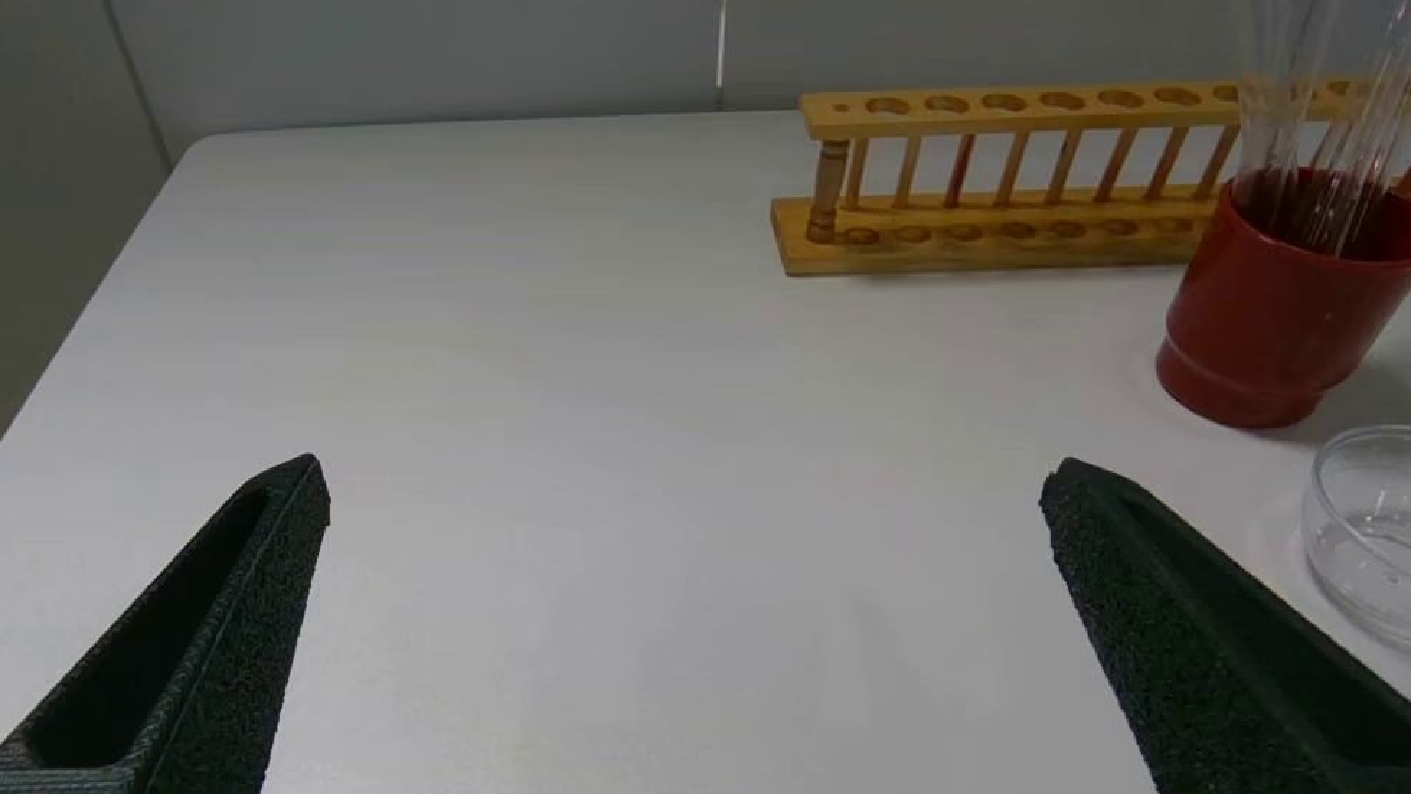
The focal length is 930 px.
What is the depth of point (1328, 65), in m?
0.286
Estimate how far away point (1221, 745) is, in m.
0.079
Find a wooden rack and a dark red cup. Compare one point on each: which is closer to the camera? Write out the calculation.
Wooden rack: pixel (1058, 225), depth ~ 42.9 cm
Dark red cup: pixel (1283, 307), depth ~ 31.2 cm
Depths: 31.2 < 42.9
Closer: dark red cup
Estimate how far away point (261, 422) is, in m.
0.367
